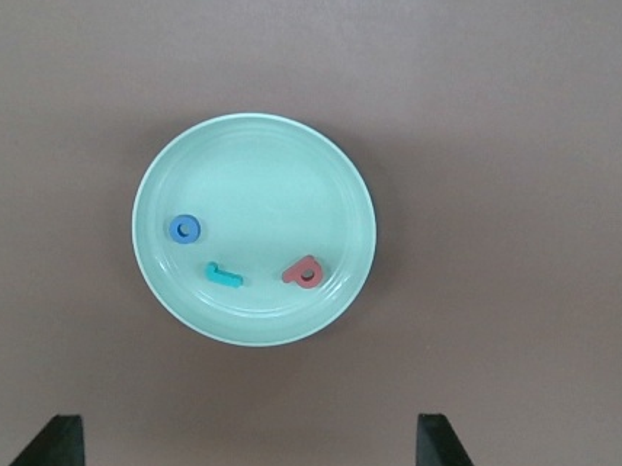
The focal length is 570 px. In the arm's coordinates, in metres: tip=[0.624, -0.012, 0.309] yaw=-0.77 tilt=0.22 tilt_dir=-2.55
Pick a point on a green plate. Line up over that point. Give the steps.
Green plate: at (275, 196)
Where the gripper would land: (292, 175)
Error right in the picture ≈ -0.014 m
Error up in the picture ≈ -0.018 m
Picture right, in the arm's axes = (cos(yaw), sin(yaw)) = (cos(-0.77), sin(-0.77)) = (0.718, -0.696)
Picture up, in the arm's axes = (-sin(yaw), cos(yaw)) = (0.696, 0.718)
Move = error right × picture right + error up × picture up = -0.014 × (0.718, -0.696) + (-0.018) × (0.696, 0.718) = (-0.023, -0.003) m
New position = tip + move = (0.624, -0.012) + (-0.023, -0.003) = (0.601, -0.015) m
Distance to move = √((-0.023)² + (-0.003)²) = 0.023 m
Lined up already (within 0.02 m)? 0.023 ≥ 0.02, so no
